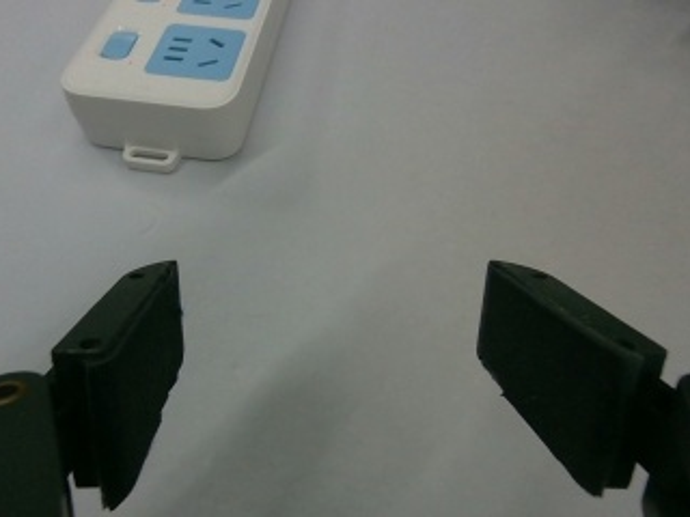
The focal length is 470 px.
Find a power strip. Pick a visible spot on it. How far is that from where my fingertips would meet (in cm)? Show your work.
Where the fingertips would meet: at (333, 289), depth ≈ 11.4 cm
Power strip: at (167, 70), depth ≈ 18.2 cm
Forward = object depth - fingertip depth = 18.2 - 11.4 = 6.8 cm
Right of the fingertips ≈ -5.9 cm
Down from the fingertips ≈ -8.1 cm
Distance = √(forward² + right² + down²) = √(6.8² + (-5.9)² + (-8.1)²) = 12.1 cm
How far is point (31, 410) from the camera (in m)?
0.062
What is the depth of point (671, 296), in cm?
16.7
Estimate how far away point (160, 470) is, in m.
0.134
